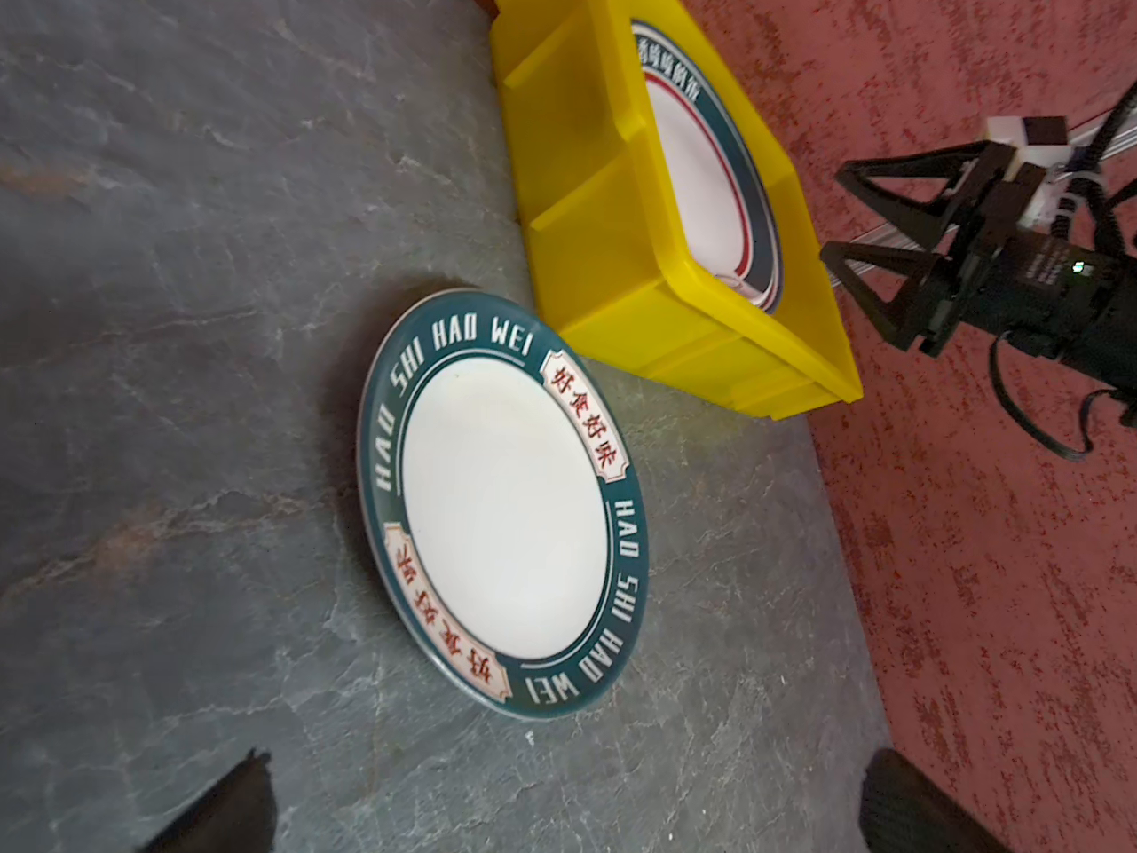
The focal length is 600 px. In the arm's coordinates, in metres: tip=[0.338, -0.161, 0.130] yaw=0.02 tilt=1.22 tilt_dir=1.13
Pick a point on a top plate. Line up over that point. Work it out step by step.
Top plate: at (501, 487)
Going straight down, the gripper lands at: (220, 801)
Offset right in the image ≈ 0.089 m
Offset up in the image ≈ 0.121 m
Image right, in the arm's axes = (cos(yaw), sin(yaw)) = (cos(0.02), sin(0.02)) = (1.000, 0.020)
Image up, in the arm's axes = (-sin(yaw), cos(yaw)) = (-0.020, 1.000)
Move = offset right * image right + offset up * image up = 0.089 * (1.000, 0.020) + 0.121 * (-0.020, 1.000) = (0.087, 0.123) m
Goal = tip + move = (0.338, -0.161) + (0.087, 0.123) = (0.425, -0.038) m
Distance to move = sqrt(0.087^2 + 0.123^2) = 0.151 m
Lined up to begin with (within 0.02 m)? 0.151 >= 0.02, so no
